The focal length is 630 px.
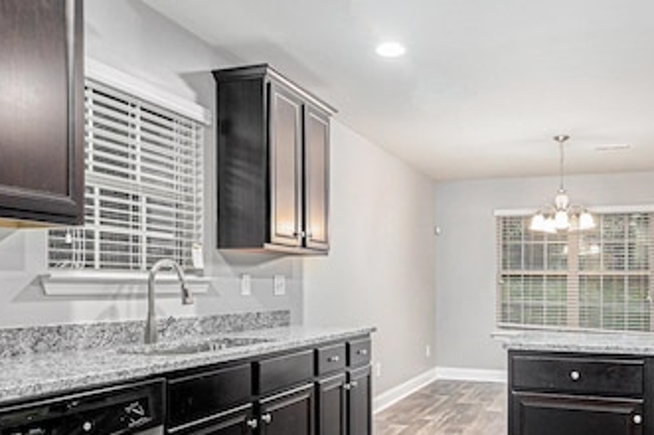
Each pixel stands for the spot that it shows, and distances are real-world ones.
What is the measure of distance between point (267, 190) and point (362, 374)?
1.25m

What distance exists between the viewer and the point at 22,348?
249 centimetres

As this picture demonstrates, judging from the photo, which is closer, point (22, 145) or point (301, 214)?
point (22, 145)

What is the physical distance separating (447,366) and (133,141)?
217 inches

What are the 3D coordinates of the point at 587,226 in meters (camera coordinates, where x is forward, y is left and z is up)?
(5.38, -2.31, -0.07)

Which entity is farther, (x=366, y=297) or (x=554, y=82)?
(x=366, y=297)

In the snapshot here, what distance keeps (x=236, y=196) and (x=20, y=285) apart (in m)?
1.33

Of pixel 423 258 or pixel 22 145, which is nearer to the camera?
pixel 22 145

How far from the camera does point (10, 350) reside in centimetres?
244

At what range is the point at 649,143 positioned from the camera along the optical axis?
18.5 ft

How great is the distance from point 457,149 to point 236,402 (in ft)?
13.6

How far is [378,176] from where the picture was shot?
243 inches

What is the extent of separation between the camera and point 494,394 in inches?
256

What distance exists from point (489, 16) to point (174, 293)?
2084 millimetres

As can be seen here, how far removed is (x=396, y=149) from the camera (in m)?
6.30

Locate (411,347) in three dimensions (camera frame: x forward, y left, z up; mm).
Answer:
(6846, -950, -1436)

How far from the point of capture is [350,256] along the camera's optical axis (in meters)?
5.42

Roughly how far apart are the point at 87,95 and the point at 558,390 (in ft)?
8.02

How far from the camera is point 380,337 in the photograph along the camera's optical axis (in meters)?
5.97

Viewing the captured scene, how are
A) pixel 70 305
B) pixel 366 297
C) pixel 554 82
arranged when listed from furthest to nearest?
pixel 366 297 > pixel 554 82 > pixel 70 305

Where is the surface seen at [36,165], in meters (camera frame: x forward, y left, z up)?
(2.27, 0.93, 0.16)

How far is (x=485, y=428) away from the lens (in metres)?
5.02

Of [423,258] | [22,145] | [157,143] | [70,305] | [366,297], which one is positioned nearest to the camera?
[22,145]
